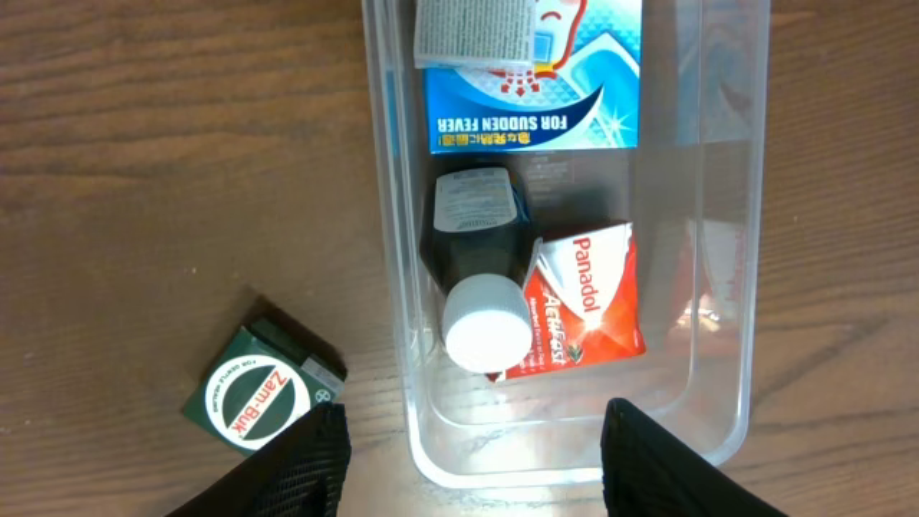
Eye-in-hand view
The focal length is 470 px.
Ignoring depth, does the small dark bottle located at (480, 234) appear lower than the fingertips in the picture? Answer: No.
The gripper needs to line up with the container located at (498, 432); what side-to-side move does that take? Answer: Roughly 2.2 centimeters to the right.
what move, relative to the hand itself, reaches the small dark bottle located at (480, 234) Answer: You'd move 0.7 centimeters to the right, 0.1 centimeters up and 9.6 centimeters forward.
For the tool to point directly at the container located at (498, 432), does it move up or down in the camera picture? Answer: Needs to go down.
